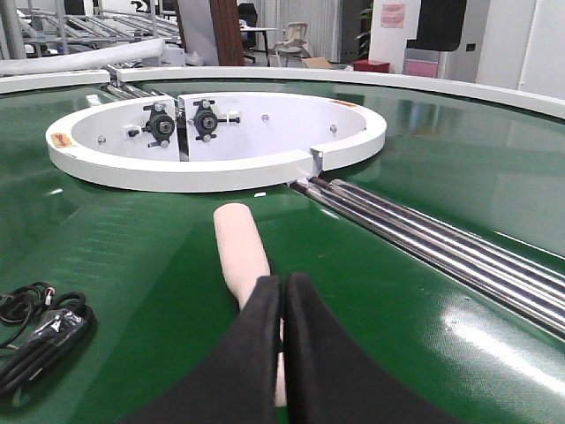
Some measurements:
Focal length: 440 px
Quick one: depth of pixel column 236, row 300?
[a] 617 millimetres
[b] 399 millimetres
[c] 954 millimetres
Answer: b
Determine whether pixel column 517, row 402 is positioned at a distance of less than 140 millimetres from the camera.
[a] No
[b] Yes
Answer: a
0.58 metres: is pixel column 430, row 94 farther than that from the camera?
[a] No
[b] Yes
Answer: b
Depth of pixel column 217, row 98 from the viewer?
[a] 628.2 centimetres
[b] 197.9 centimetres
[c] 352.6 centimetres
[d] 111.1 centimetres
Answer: d
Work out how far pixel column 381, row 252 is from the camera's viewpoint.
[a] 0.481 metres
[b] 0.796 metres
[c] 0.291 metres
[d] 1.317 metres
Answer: a
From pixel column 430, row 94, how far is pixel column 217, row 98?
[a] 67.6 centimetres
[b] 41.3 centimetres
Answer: a
